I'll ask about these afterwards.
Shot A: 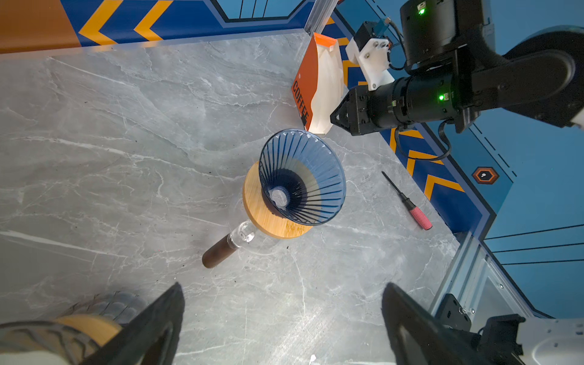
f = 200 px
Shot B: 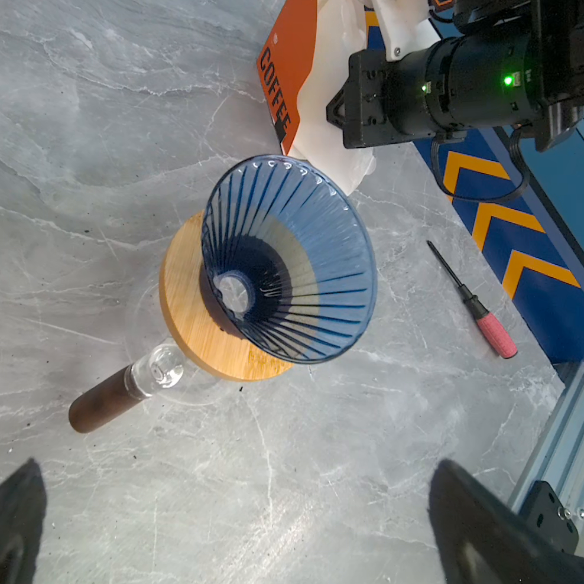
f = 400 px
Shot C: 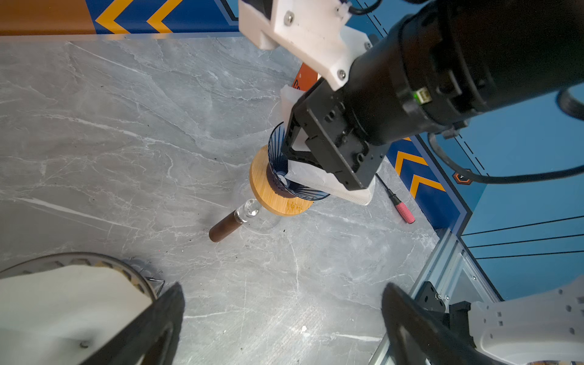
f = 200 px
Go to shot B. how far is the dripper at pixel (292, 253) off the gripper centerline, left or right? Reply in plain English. 3.3 centimetres right to line up with the dripper at pixel (292, 253).
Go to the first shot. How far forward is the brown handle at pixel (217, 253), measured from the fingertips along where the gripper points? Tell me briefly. 12.2 centimetres forward.
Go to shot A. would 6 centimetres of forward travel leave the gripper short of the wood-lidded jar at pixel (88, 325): No.
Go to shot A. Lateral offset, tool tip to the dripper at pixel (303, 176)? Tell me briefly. About 2.6 centimetres right, I think.
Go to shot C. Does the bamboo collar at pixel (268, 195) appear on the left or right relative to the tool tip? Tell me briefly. Should be left.
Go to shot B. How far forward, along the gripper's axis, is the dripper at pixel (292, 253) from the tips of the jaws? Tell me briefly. 14.7 centimetres forward.
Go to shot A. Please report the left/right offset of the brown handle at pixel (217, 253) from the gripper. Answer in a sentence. I'd say 7.8 centimetres left.
